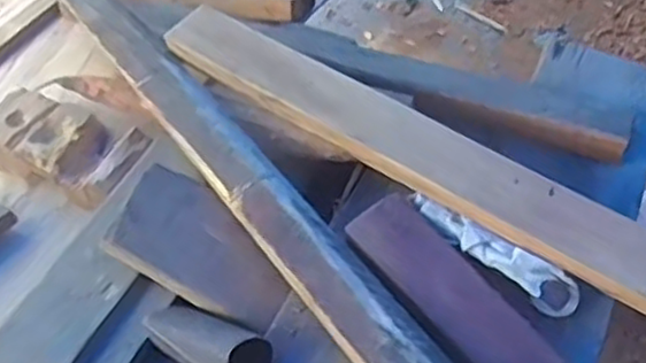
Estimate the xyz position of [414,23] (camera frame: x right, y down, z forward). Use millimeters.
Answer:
(212, -367, 1770)

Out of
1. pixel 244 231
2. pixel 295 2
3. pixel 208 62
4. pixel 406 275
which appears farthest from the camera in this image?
pixel 295 2

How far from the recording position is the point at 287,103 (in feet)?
2.01

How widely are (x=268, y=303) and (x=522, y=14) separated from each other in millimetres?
1372

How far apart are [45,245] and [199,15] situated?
23.0 cm

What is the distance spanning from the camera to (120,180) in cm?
65.5

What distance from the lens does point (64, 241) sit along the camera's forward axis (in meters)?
0.67

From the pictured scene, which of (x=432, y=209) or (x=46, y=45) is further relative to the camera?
(x=46, y=45)

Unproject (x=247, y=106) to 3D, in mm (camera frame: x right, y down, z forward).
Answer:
(-60, -61, 641)

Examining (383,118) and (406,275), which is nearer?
(406,275)

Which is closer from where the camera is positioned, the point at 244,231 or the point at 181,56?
the point at 244,231

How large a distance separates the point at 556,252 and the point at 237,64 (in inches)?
11.82

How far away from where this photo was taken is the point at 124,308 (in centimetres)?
58.7

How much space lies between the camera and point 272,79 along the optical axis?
0.63 meters

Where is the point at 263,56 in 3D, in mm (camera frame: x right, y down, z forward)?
(-47, -102, 641)

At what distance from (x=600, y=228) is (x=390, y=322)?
0.510ft

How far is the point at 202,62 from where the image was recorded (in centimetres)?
65.6

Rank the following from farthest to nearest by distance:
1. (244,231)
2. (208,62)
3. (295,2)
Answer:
(295,2) > (208,62) > (244,231)

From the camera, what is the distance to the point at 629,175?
59.5 centimetres

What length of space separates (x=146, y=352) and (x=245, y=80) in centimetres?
22.0

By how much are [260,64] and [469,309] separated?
265 millimetres

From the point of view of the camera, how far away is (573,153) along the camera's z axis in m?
0.61

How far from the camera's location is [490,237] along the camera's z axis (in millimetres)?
533
